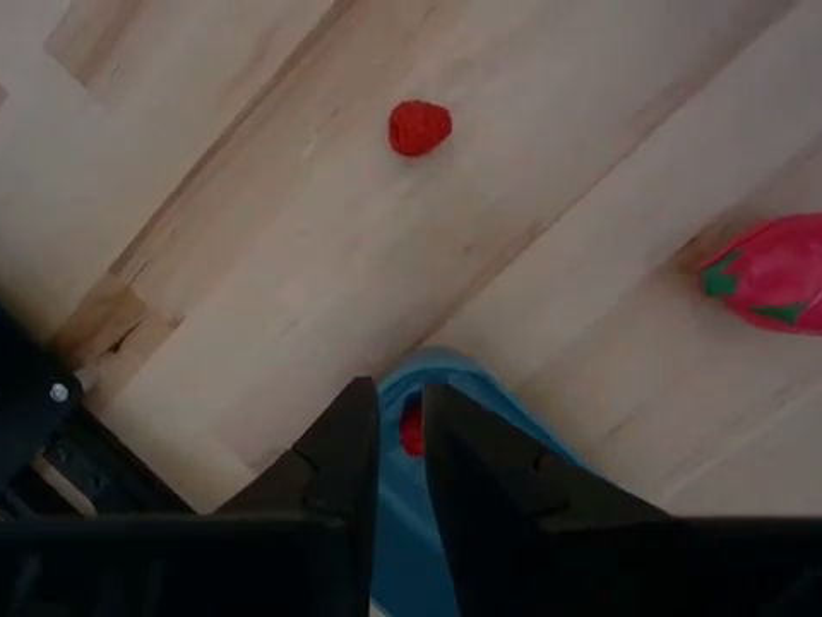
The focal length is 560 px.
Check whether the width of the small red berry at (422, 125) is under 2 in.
yes
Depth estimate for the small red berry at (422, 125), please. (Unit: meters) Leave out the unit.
0.232
